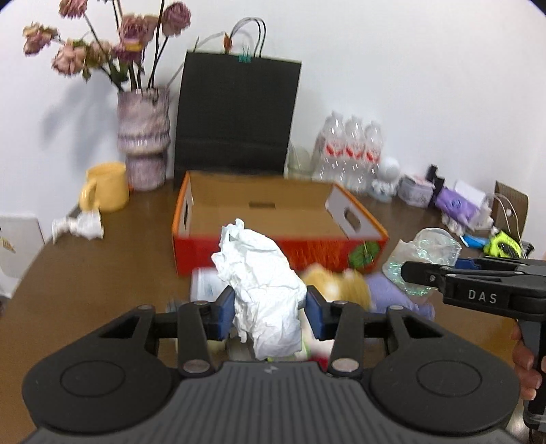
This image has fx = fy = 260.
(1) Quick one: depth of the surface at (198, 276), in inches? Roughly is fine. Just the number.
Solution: 12
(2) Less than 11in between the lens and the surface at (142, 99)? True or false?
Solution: false
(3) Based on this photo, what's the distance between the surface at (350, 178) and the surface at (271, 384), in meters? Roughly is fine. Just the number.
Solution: 0.74
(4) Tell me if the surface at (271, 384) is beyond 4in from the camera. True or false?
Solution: false
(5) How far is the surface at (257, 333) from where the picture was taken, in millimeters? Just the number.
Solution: 128
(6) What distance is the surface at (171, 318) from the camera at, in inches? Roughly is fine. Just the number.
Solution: 4
